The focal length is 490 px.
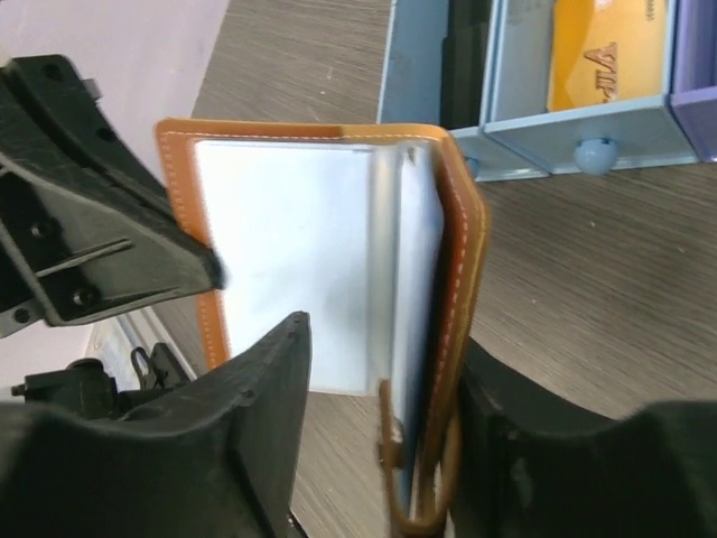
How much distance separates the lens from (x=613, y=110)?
18.1 centimetres

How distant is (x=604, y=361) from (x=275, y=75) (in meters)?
0.406

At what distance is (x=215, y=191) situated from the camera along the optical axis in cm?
14.8

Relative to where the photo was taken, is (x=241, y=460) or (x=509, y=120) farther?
(x=509, y=120)

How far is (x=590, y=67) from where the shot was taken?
9.42 inches

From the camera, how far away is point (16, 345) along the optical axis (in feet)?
2.265

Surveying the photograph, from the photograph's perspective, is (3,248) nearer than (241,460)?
No

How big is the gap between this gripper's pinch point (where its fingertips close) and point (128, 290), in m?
0.097

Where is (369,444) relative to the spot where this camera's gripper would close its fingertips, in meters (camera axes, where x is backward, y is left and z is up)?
(-0.196, -0.004, -0.108)

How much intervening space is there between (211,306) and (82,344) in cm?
69.2

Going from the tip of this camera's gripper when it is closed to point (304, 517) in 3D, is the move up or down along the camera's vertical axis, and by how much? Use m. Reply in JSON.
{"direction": "down", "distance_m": 0.178}

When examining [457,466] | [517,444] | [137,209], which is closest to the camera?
[517,444]

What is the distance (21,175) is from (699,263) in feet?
0.920

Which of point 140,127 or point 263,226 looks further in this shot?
point 140,127

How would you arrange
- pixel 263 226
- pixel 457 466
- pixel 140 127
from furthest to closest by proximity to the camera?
1. pixel 140 127
2. pixel 263 226
3. pixel 457 466

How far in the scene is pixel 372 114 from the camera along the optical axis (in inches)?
15.18

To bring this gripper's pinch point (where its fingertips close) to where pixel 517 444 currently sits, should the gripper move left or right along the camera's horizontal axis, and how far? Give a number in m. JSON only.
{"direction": "right", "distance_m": 0.017}

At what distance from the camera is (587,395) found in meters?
0.246

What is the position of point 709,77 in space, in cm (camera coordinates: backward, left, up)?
(-20.0, -15.2, 8.3)

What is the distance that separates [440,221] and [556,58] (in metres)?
0.206

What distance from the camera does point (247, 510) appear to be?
0.272ft

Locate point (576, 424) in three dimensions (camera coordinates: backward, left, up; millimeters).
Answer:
(-66, -31, -22)

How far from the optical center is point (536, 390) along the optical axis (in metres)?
0.089

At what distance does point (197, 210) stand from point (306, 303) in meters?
0.045

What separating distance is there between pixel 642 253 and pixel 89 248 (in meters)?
0.248

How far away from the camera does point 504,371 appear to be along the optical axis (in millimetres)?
96

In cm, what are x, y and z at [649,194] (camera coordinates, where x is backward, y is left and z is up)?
(-23.7, -14.7, 3.8)
